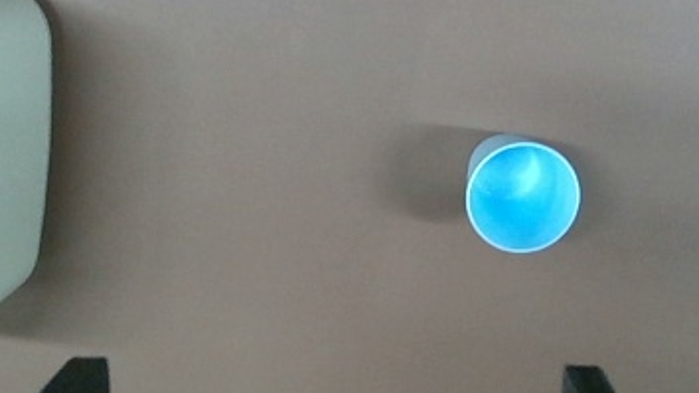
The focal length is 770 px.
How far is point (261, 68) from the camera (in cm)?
58.9
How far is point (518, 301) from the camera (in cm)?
62.1
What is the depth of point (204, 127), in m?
0.60
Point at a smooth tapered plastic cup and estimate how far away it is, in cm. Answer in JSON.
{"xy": [522, 186], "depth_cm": 58.4}
